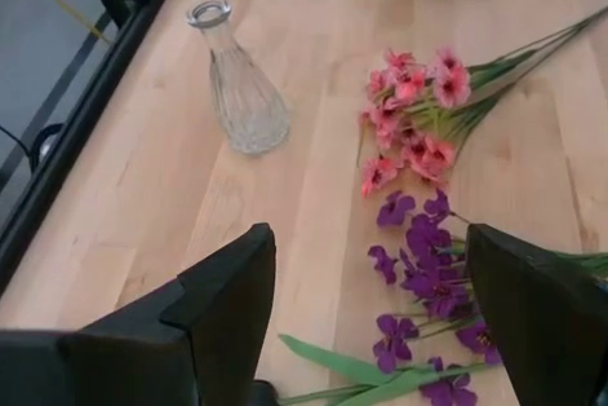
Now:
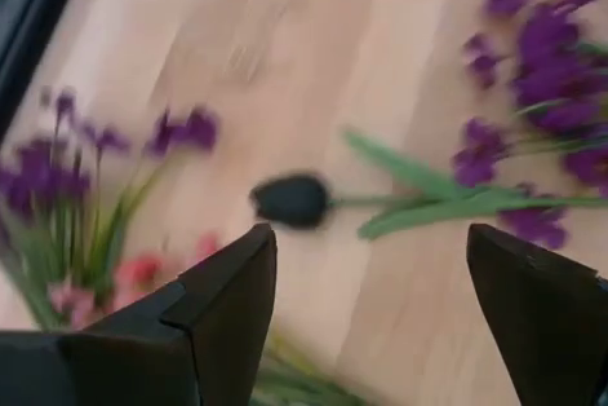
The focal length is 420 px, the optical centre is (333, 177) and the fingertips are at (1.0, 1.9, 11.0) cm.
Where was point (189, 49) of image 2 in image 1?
[144, 277]
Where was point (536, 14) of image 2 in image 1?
[414, 226]
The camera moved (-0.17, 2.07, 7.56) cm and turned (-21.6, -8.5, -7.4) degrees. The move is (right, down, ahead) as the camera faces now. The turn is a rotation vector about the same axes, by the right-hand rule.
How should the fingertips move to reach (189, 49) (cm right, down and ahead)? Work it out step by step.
Match in image 1: (144, 277)
Lens distortion: small
With the camera's turn undone = (144, 277) rotated by (21.6, 8.5, 7.4) degrees = (216, 96)
Shift in y = 96 − 49 = 47 px
Pixels from centre = 96 − 177 = -81 px
Depth = (focal length × move down − pixels from centre × move ahead) / shift = (420 × 2.07 − (-81) × 7.56) / 47 = (869.4 − (-612.36)) / 47 = 1481.76 / 47 = 31.5 cm
Right of the camera = (x − centre x) × depth / focal length = (189 − 333) × 31.5 / 420 = -10.8 cm
Down from the camera = (y − centre y) × depth / focal length = (49 − 177) × 31.5 / 420 = -9.6 cm
Offset = (right, down, depth) − fingertips = (-10.8, -9.6, 31.5) − (1.0, 1.9, 11.0) = (-11.8, -11.5, 20.5) cm
Between the fingers? no
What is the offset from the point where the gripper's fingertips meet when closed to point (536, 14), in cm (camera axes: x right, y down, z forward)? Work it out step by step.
Match in image 1: (414, 226)
Lens distortion: small
With the camera's turn undone = (414, 226) rotated by (21.6, 8.5, 7.4) degrees = (487, 79)
Shift in y = 79 − 14 = 65 px
Pixels from centre = 79 − 177 = -98 px
Depth = (focal length × move down − pixels from centre × move ahead) / shift = (420 × 2.07 − (-98) × 7.56) / 65 = (869.4 − (-740.88)) / 65 = 1610.28 / 65 = 24.8 cm
Right of the camera = (x − centre x) × depth / focal length = (536 − 333) × 24.8 / 420 = 12.0 cm
Down from the camera = (y − centre y) × depth / focal length = (14 − 177) × 24.8 / 420 = -9.6 cm
Offset = (right, down, depth) − fingertips = (12.0, -9.6, 24.8) − (1.0, 1.9, 11.0) = (11.0, -11.5, 13.8) cm
Between the fingers? no
